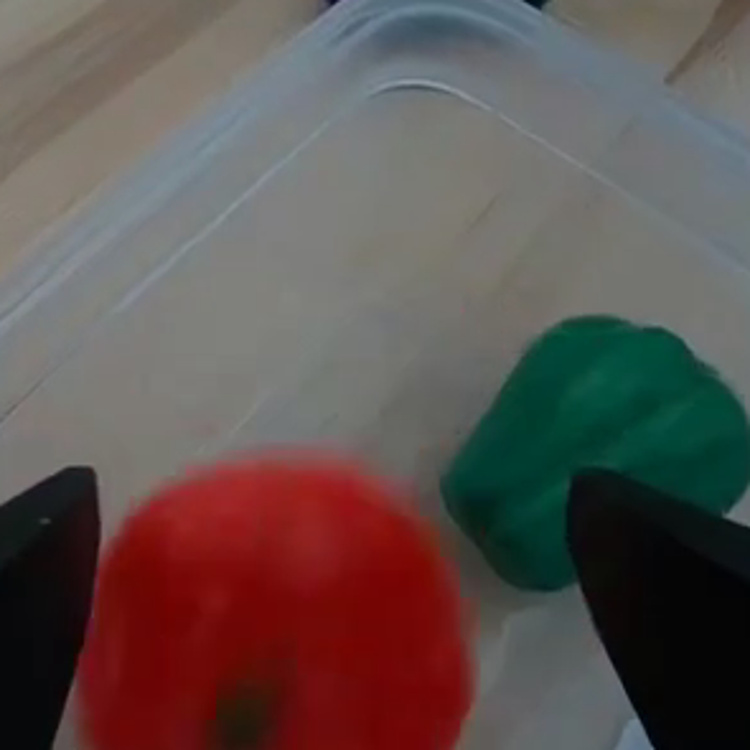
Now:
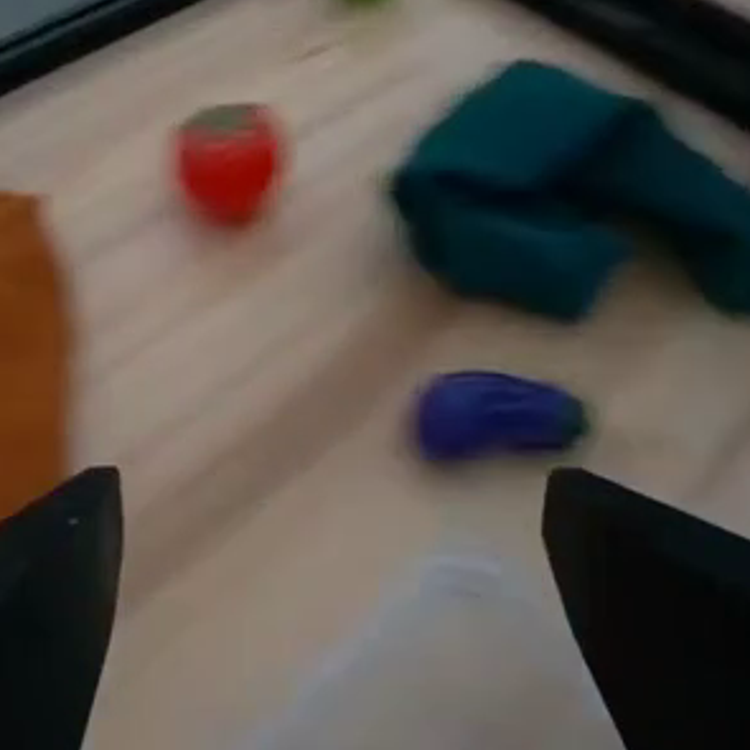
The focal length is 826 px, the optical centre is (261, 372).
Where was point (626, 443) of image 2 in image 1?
[595, 5]
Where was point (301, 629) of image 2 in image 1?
[185, 226]
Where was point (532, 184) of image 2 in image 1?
out of view
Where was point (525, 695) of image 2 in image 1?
[498, 287]
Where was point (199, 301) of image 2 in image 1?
out of view
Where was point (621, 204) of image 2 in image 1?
out of view
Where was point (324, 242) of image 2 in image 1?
out of view
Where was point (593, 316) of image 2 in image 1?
out of view
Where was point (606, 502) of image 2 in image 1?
on the gripper
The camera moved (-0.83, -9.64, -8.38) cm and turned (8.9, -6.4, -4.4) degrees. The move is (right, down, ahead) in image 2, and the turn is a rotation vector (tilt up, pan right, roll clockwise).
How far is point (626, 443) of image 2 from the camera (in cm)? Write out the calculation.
Same point in image 1: (595, 5)
Lens distortion: small
Without the rotation = (595, 5) rotated by (-8.9, 6.4, 4.4) degrees = (709, 164)
Disparity in y = 164 - 443 = -279 px
Pixels from centre = 164 - 372 = -208 px
Depth = (focal length × move down - pixels from centre × move ahead) / disparity = (826 × (-9.64) - (-208) × (-8.38)) / (-279) = (-7962.64 - 1743.04) / (-279) = -9705.68 / (-279) = 34.8 cm
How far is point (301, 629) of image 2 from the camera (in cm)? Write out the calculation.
Same point in image 1: (185, 226)
Lens distortion: small
Without the rotation = (185, 226) rotated by (-8.9, 6.4, 4.4) degrees = (284, 354)
Disparity in y = 354 - 629 = -275 px
Pixels from centre = 354 - 372 = -18 px
Depth = (focal length × move down - pixels from centre × move ahead) / disparity = (826 × (-9.64) - (-18) × (-8.38)) / (-275) = (-7962.64 - 150.84) / (-275) = -8113.48 / (-275) = 29.5 cm
